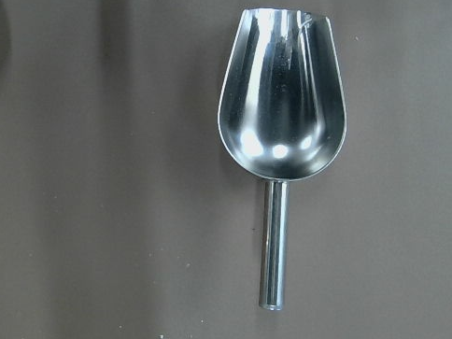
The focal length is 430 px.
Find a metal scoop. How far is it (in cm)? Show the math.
Location: (283, 114)
Edges: (282, 9), (282, 305)
Size in the image = 305 − 9 = 296 px
True size ≈ 23.4 cm
Distance from the camera = focal length × true size / size in the image = 430 × 23.4 / 296 = 34.0 cm
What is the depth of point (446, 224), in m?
0.366
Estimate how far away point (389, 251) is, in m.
0.367
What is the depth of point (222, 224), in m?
0.368
